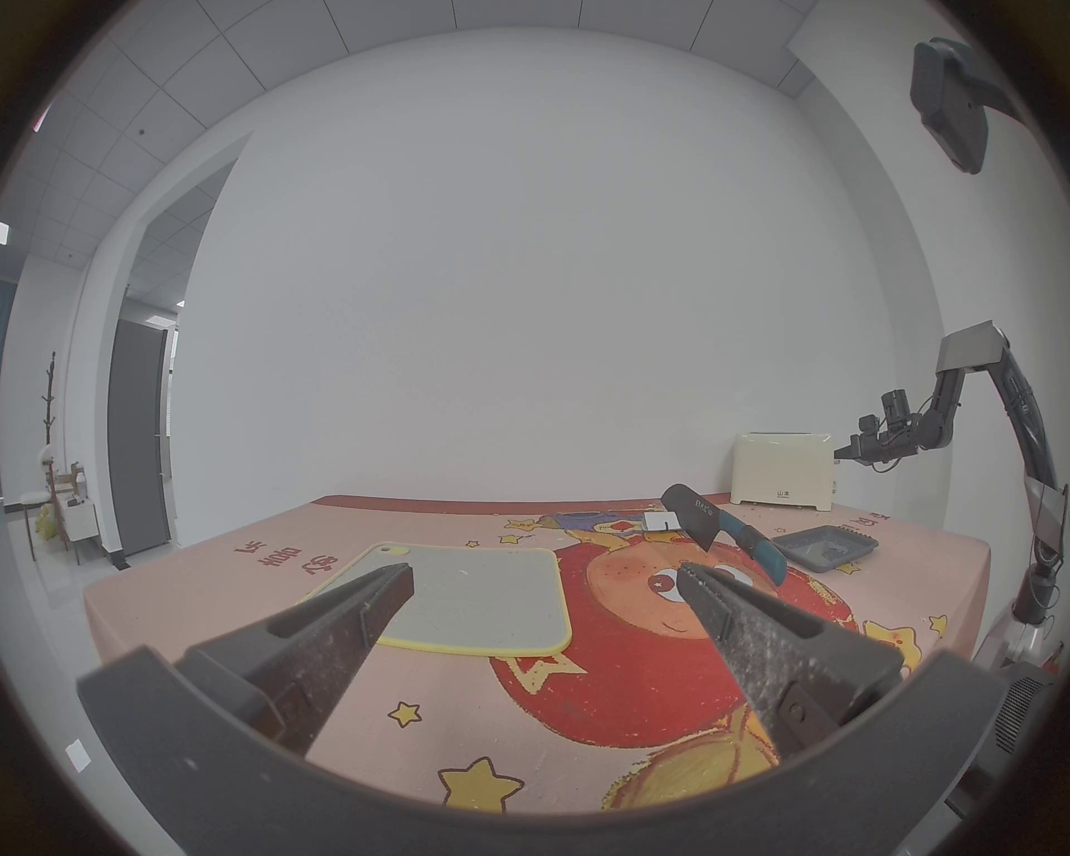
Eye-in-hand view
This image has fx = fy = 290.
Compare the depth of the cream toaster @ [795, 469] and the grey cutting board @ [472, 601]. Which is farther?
The cream toaster
